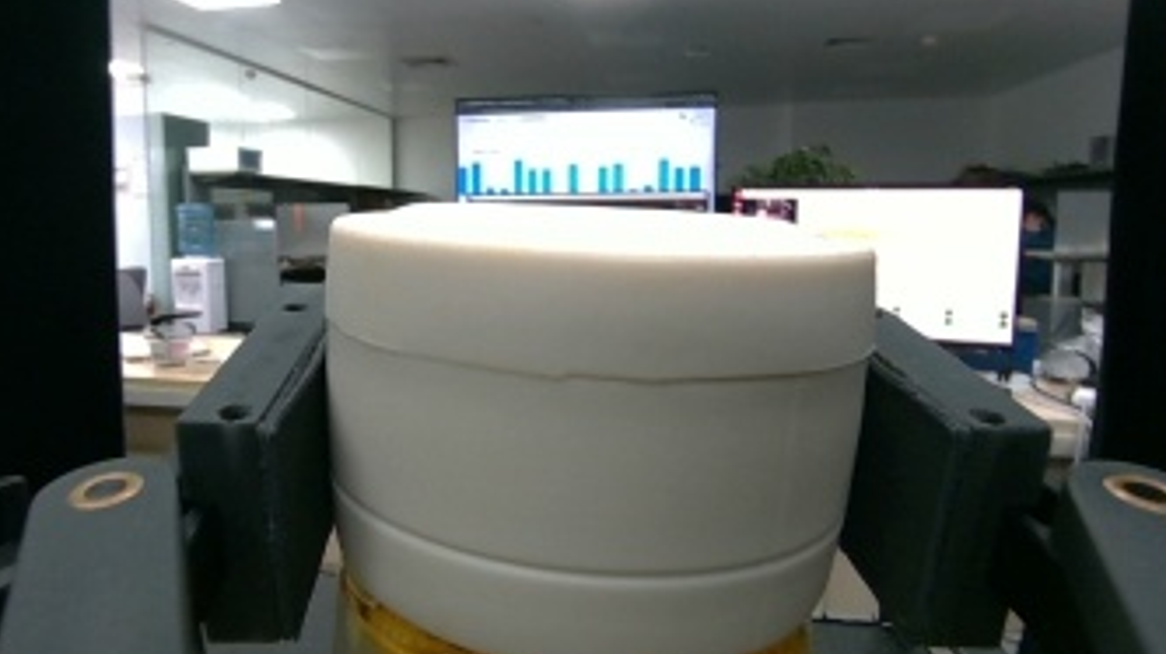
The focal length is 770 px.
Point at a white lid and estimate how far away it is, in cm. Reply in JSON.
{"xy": [600, 407], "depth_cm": 6.3}
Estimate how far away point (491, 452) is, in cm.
6.6
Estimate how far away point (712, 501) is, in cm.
6.6
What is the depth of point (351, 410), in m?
0.075
